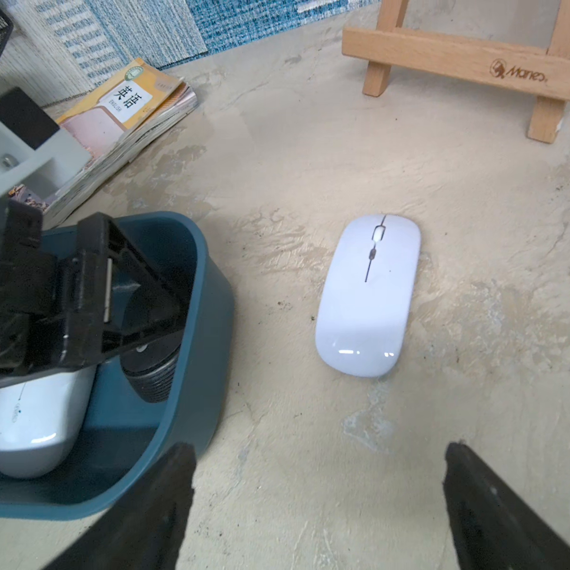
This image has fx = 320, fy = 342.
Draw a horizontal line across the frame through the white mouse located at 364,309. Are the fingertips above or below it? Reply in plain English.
In the frame, the fingertips are below the white mouse located at 364,309.
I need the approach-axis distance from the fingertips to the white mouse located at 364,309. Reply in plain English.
Around 110mm forward.
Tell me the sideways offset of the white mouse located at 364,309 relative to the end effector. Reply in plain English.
Approximately 26mm right.
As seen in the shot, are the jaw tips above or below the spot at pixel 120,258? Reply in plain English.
In the shot, the jaw tips are below the spot at pixel 120,258.
